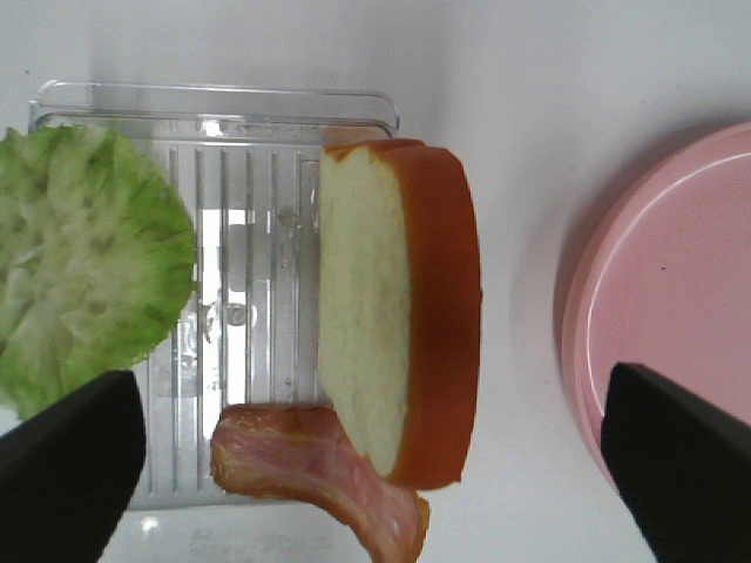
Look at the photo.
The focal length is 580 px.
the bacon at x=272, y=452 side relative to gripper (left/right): Left.
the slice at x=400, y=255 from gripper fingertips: 4.2 centimetres.
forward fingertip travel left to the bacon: 12.3 centimetres.
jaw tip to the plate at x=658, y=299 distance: 22.5 centimetres.
